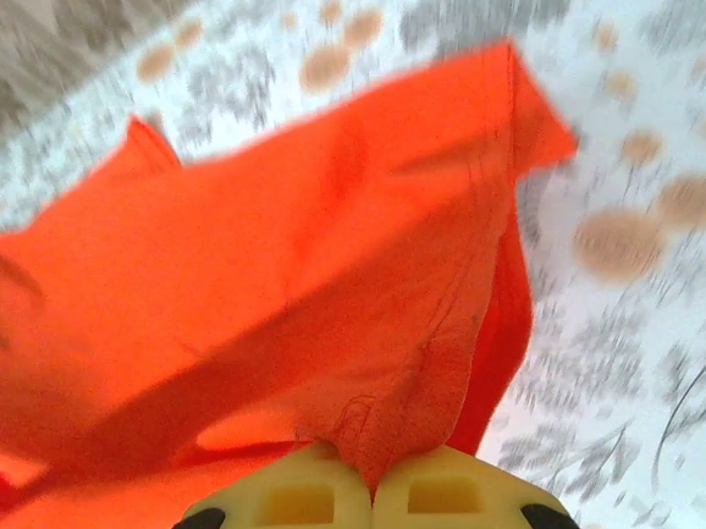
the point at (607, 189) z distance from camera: 9.8 in.
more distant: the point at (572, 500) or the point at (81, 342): The point at (81, 342).
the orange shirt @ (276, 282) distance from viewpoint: 9.8 in.
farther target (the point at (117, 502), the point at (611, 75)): The point at (611, 75).
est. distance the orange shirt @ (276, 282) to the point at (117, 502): 4.9 in.
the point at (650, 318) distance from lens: 8.7 in.
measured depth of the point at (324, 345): 8.7 in.
